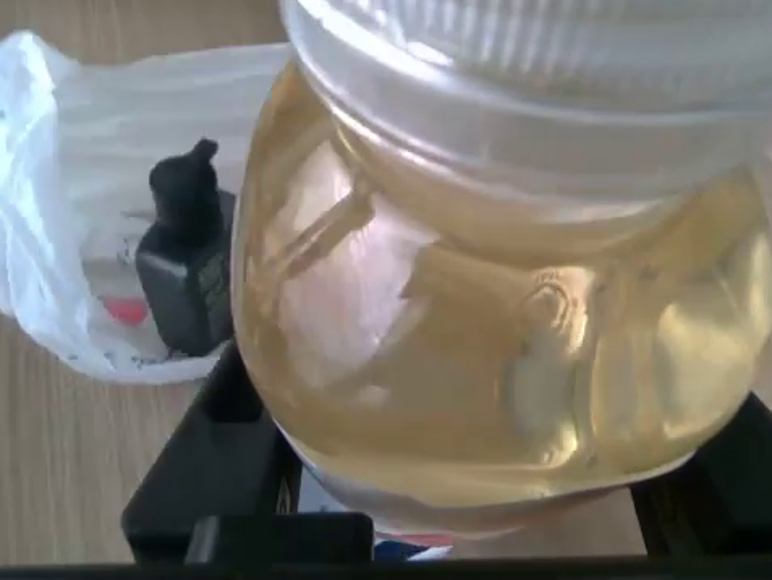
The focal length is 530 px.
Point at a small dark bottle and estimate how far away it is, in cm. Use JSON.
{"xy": [183, 247], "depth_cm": 28.8}
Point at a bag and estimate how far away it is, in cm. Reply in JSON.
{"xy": [39, 177], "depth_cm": 26.5}
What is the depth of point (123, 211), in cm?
37.5
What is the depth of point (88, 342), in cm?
27.0
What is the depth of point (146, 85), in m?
0.354
